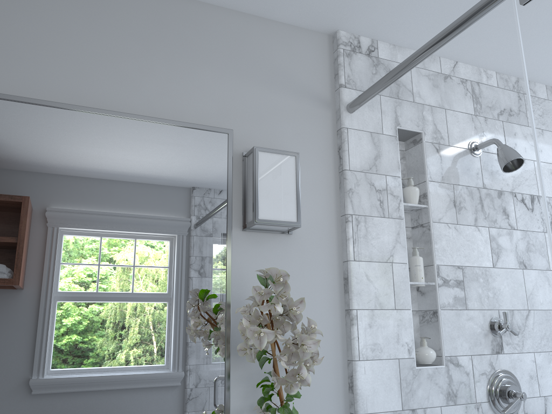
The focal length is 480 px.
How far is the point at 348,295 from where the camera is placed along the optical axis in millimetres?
1602

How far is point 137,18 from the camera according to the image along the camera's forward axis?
155 cm

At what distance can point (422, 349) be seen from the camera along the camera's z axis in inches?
163

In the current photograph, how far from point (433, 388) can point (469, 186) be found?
2064 millimetres

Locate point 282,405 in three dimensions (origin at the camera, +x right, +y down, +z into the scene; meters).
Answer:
(0.02, 0.53, 1.27)

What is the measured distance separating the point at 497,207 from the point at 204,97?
12.8ft

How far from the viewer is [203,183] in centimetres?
149

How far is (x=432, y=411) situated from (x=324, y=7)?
129 inches

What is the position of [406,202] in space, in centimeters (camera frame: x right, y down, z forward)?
(139, -4, 508)

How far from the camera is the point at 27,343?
1.20m

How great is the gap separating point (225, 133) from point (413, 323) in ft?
11.4

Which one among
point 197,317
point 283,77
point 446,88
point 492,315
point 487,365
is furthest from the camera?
point 446,88

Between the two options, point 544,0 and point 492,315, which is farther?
point 544,0

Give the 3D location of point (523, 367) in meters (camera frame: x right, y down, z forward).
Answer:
(1.95, 1.26, 3.76)

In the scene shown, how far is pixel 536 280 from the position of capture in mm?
4177

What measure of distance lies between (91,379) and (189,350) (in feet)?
0.87

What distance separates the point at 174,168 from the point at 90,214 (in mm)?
279

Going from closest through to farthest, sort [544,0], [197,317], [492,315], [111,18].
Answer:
1. [197,317]
2. [111,18]
3. [492,315]
4. [544,0]

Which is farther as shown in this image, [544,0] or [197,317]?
[544,0]

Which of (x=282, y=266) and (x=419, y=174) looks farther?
(x=419, y=174)

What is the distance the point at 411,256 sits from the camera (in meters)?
4.83

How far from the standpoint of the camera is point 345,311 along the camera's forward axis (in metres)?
1.61

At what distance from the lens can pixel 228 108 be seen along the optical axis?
1.61 m
